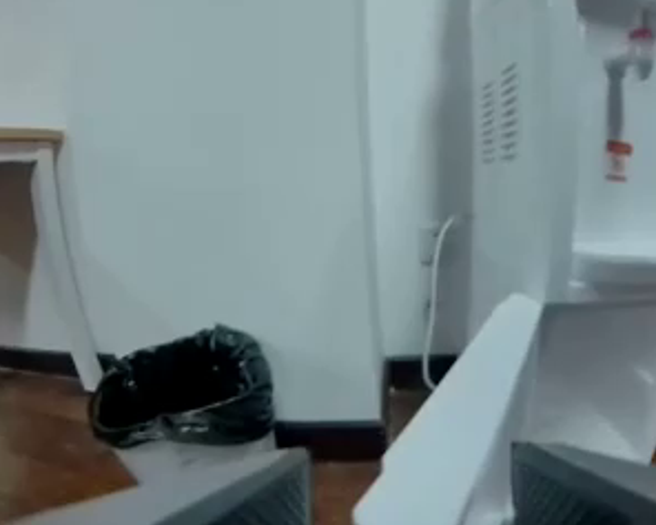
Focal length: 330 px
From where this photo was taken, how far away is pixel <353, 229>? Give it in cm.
The depth is 47.0 cm.

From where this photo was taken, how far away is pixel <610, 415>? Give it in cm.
The depth is 33.7 cm.

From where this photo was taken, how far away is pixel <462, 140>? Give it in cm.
The depth is 62.4 cm.

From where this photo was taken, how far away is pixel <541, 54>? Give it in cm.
The depth is 24.0 cm.

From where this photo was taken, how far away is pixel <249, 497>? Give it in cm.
The depth is 6.3 cm.

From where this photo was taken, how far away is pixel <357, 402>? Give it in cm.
The depth is 53.3 cm.

